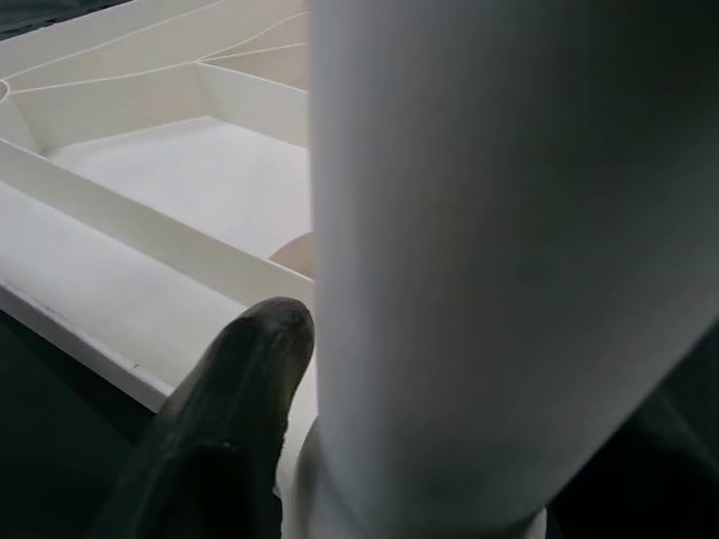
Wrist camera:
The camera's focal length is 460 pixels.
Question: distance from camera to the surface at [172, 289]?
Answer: 162 millimetres

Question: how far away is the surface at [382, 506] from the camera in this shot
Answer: 61 millimetres

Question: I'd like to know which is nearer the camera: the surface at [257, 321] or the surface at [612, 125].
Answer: the surface at [612, 125]

